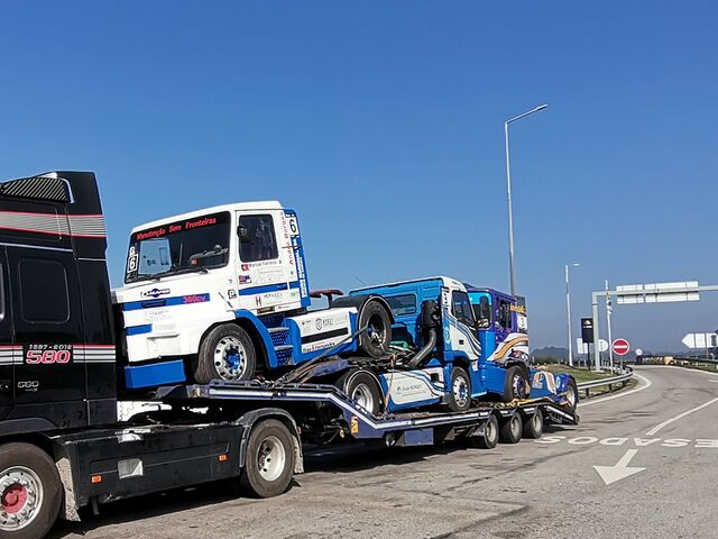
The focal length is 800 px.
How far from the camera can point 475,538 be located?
756cm

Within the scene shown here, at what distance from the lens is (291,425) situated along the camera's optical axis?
10.6 meters

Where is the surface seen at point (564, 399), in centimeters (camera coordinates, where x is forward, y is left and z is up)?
(2015, -494, -322)

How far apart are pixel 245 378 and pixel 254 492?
1484 millimetres

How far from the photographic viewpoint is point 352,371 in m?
12.3

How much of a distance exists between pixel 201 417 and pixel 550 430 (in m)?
12.6

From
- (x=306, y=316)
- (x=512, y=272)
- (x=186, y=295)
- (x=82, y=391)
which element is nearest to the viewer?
(x=82, y=391)

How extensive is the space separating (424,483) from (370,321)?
3178 millimetres

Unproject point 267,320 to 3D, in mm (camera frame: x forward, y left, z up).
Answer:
(10532, 1239, -694)

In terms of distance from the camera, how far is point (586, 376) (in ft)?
176

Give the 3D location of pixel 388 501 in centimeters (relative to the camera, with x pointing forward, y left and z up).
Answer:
(963, -34, -282)

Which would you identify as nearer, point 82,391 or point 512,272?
point 82,391

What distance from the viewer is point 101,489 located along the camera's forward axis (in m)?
7.68

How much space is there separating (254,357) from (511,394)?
28.6ft

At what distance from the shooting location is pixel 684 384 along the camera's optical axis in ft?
157

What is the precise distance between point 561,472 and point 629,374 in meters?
39.5

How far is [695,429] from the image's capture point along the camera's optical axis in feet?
65.4

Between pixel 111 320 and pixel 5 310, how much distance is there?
1.33 meters

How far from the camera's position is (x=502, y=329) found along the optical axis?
58.4 feet

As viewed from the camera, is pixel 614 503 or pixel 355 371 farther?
pixel 355 371

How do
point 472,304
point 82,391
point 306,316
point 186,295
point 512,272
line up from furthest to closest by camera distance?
point 512,272
point 472,304
point 306,316
point 186,295
point 82,391

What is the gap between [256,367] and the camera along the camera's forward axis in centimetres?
1030

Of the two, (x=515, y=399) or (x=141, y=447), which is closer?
(x=141, y=447)
